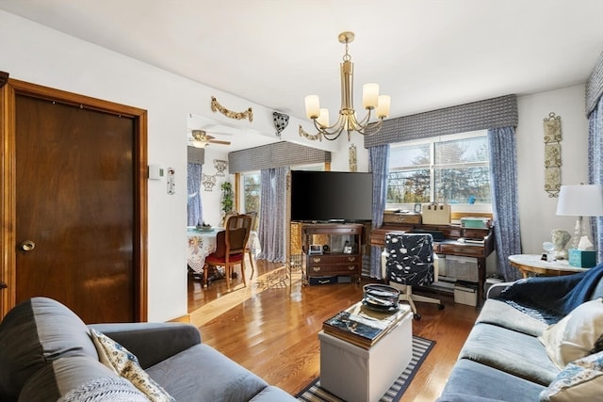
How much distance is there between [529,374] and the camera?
4.32 ft

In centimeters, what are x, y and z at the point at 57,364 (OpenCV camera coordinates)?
(-67, 45, 77)

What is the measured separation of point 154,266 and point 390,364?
207cm

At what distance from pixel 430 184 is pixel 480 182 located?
601 millimetres

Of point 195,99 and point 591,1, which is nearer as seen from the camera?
point 591,1

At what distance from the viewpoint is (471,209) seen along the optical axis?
143 inches

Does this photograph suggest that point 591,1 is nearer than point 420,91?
Yes

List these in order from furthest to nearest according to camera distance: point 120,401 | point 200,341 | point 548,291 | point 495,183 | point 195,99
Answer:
point 495,183, point 195,99, point 548,291, point 200,341, point 120,401

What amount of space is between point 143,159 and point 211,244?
1.91 meters

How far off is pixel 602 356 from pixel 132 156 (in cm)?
307

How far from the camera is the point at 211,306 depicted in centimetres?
326

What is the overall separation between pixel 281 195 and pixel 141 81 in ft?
11.7

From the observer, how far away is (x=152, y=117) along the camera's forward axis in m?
2.47

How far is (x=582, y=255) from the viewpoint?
235cm

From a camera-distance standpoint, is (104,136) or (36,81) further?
(104,136)

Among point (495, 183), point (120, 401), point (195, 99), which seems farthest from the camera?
point (495, 183)

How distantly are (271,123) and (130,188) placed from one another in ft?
6.11

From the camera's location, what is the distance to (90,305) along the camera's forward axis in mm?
2197

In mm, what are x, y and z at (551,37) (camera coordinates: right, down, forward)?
(1851, -1213, 2064)

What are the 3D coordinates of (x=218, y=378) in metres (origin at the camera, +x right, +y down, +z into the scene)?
(-0.38, 0.81, 1.27)

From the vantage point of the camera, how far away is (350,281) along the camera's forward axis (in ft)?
14.0

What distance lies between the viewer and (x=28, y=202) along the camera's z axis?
6.26 feet

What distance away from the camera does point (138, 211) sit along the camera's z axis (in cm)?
239
